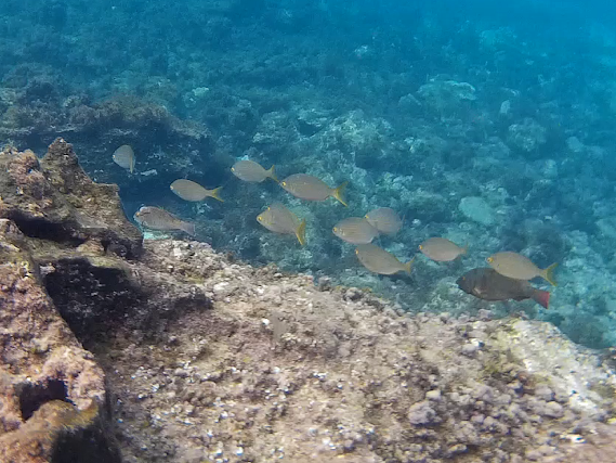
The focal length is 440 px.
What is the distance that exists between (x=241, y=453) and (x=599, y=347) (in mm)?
8663

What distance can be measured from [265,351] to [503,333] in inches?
69.3

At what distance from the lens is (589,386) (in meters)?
2.86

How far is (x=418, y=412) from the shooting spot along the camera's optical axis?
2.43 metres

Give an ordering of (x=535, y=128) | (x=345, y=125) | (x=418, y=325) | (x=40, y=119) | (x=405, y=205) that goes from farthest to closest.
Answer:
(x=535, y=128) → (x=345, y=125) → (x=405, y=205) → (x=40, y=119) → (x=418, y=325)

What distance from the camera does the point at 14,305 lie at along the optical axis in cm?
174

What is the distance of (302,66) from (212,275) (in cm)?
1815

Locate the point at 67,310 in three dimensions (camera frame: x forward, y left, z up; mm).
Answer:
(2173, 1190, -391)

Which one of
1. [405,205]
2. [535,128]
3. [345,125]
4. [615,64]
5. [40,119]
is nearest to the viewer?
[40,119]

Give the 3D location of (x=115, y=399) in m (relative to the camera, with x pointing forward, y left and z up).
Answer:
(2.08, 0.91, -0.79)

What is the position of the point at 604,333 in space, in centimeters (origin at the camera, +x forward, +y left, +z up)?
(904, -614, -211)

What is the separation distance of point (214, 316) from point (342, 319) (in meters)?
0.90

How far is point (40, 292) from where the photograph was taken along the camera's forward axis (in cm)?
181

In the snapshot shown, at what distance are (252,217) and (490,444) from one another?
27.4 feet

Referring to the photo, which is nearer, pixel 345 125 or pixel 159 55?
pixel 345 125

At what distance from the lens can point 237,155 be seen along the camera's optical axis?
525 inches

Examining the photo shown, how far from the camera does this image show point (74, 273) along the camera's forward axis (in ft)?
7.16

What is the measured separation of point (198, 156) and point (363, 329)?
886 centimetres

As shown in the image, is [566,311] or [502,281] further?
[566,311]

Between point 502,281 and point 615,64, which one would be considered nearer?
point 502,281

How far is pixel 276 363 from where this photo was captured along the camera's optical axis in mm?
2618

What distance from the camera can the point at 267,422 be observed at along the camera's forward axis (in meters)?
2.28

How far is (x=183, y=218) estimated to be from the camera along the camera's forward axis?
10.2 metres
